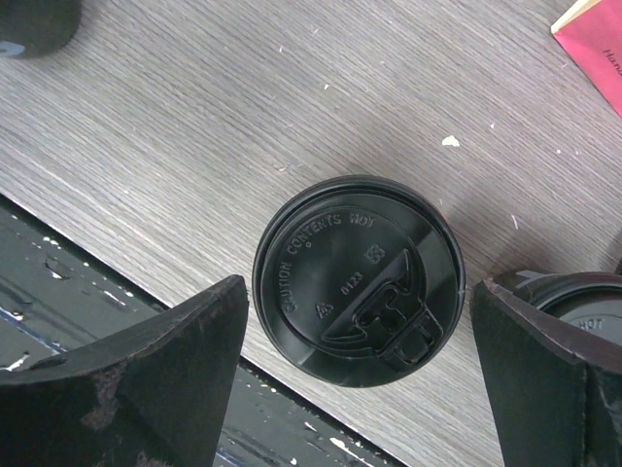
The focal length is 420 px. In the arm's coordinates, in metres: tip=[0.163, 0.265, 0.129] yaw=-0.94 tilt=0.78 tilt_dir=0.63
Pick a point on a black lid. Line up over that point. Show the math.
Black lid: pixel (361, 281)
Where the gripper would land: (358, 280)
Gap right in the picture ≈ 0.002 m
Gap up in the picture ≈ 0.000 m
Picture right, in the arm's axes = (cos(yaw), sin(yaw)) = (cos(-0.94), sin(-0.94)) = (0.590, -0.808)
Picture up, in the arm's axes = (-sin(yaw), cos(yaw)) = (0.808, 0.590)
Move = gap right × picture right + gap up × picture up = 0.002 × (0.590, -0.808) + 0.000 × (0.808, 0.590) = (0.001, -0.002) m
Target = tip + move = (0.163, 0.265) + (0.001, -0.002) = (0.164, 0.263) m
Length of the move = √(0.001² + (-0.002)²) = 0.002 m
Lined up to begin with (within 0.02 m)? 0.002 < 0.02, so yes
